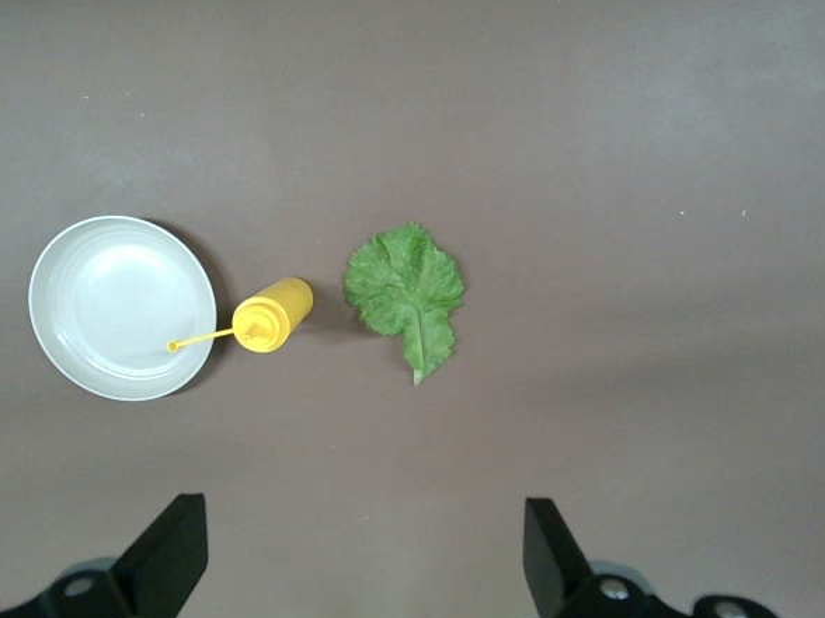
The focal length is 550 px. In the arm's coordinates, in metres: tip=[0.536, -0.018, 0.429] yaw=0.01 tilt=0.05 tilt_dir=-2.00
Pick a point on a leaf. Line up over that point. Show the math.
Leaf: pixel (406, 290)
Where the gripper would land: (399, 309)
Offset right in the picture ~ 0.008 m
Offset up in the picture ~ 0.019 m
Picture right, in the arm's axes = (cos(yaw), sin(yaw)) = (cos(0.01), sin(0.01)) = (1.000, 0.010)
Picture up, in the arm's axes = (-sin(yaw), cos(yaw)) = (-0.010, 1.000)
Move = offset right * picture right + offset up * picture up = 0.008 * (1.000, 0.010) + 0.019 * (-0.010, 1.000) = (0.008, 0.019) m
Goal = tip + move = (0.536, -0.018) + (0.008, 0.019) = (0.544, 0.001) m
Distance to move = sqrt(0.008**2 + 0.019**2) = 0.021 m
Already lined up (within 0.02 m)? 0.021 >= 0.02, so no
